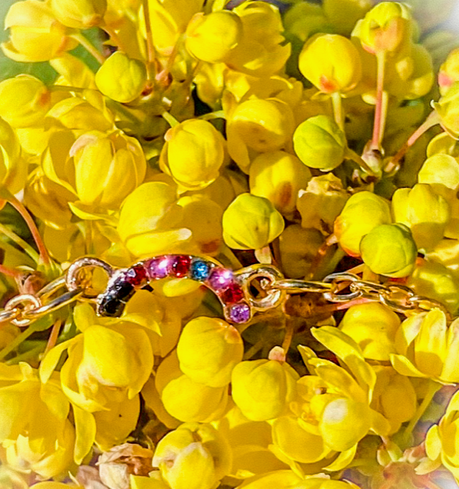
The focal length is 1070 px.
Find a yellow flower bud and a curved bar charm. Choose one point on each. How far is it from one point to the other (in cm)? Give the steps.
Yellow flower bud: at (108, 165), depth ≈ 8.3 cm
Curved bar charm: at (176, 270), depth ≈ 8.5 cm
Difference in the image plane ≈ 1.0 cm
Depth difference = 8.5 - 8.3 = 0.2 cm
Distance = √(difference in the image plane² + depth difference²) = √(1.0² + 0.2²) = 1.0 cm
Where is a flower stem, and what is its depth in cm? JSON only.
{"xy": [379, 104], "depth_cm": 9.2}
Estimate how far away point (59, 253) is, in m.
0.093
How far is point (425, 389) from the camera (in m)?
0.091
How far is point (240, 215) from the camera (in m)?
0.084
